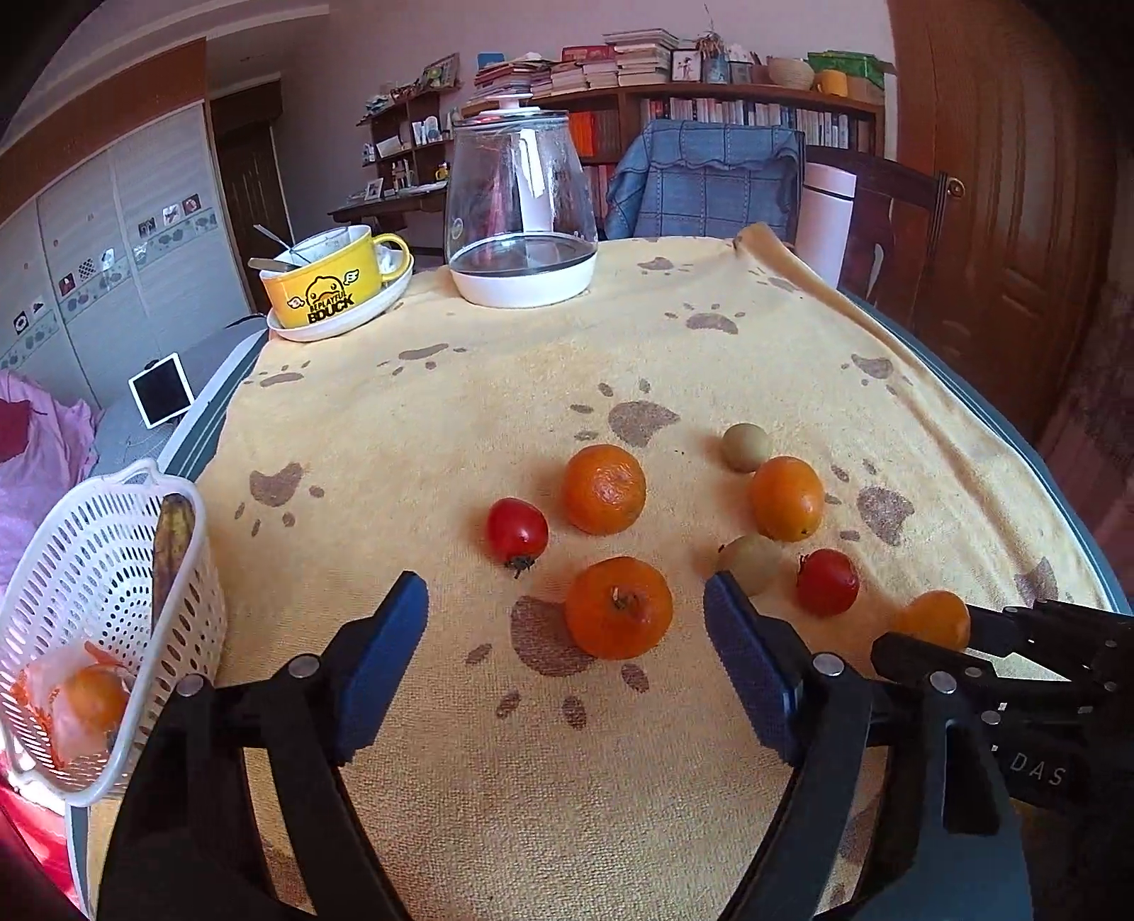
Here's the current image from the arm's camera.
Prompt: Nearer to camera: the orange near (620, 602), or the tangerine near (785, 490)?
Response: the orange

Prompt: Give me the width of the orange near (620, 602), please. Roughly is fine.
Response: ~0.04 m

